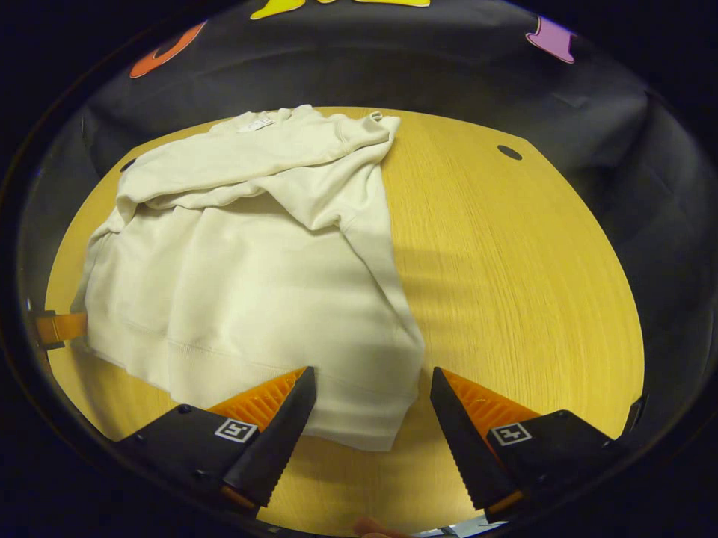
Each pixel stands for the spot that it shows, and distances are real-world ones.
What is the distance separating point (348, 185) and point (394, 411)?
224 mm

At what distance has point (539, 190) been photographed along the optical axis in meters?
0.292

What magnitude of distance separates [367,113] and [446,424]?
1.759 ft

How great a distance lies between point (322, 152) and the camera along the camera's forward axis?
250 millimetres

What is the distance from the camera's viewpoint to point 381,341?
0.515 ft

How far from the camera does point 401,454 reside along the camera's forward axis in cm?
11.5

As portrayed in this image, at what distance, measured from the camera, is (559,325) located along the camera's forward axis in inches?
6.67

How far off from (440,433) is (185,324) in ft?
0.674

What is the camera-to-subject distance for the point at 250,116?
353 mm

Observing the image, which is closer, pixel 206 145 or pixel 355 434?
pixel 355 434

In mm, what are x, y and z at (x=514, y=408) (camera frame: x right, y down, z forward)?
(72, 75, 77)

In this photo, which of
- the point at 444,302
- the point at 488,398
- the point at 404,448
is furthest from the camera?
the point at 444,302

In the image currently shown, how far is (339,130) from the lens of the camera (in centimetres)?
28.0

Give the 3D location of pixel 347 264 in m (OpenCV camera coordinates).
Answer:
(-0.009, -0.004, 0.188)

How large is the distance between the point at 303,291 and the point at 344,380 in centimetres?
7.8

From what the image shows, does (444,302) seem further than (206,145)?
No

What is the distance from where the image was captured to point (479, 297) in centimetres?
18.3

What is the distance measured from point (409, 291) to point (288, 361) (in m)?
0.108

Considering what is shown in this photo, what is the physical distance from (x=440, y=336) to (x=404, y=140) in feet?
1.084

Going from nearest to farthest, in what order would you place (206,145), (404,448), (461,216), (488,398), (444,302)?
(488,398), (404,448), (444,302), (461,216), (206,145)

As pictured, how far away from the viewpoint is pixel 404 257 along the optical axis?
20.1 centimetres

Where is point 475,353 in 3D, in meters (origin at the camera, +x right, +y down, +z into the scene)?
(0.088, 0.073, 0.157)

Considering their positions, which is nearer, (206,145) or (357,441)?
(357,441)
